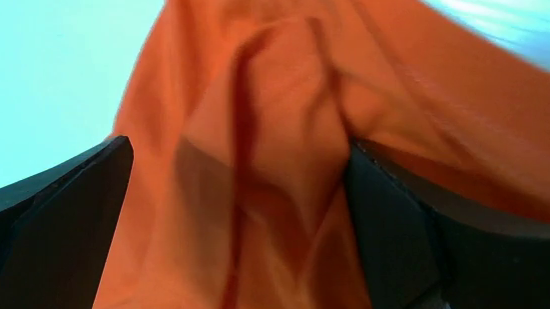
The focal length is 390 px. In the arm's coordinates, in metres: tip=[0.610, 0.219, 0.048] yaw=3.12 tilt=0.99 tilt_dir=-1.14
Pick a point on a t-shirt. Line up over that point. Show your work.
T-shirt: at (286, 53)
Spot straight below the gripper: (236, 145)
Gap right in the image ≈ 0.017 m
Gap up in the image ≈ 0.035 m
Image right, in the arm's axes = (cos(yaw), sin(yaw)) = (cos(3.12), sin(3.12)) = (-1.000, 0.022)
Image up, in the arm's axes = (-sin(yaw), cos(yaw)) = (-0.022, -1.000)
Move = gap right × image right + gap up × image up = 0.017 × (-1.000, 0.022) + 0.035 × (-0.022, -1.000) = (-0.018, -0.035) m
Goal = tip + move = (0.610, 0.219) + (-0.018, -0.035) = (0.592, 0.184) m
Distance to move = √((-0.018)² + (-0.035)²) = 0.039 m
Lined up before the move (within 0.02 m)? 0.039 ≥ 0.02, so no
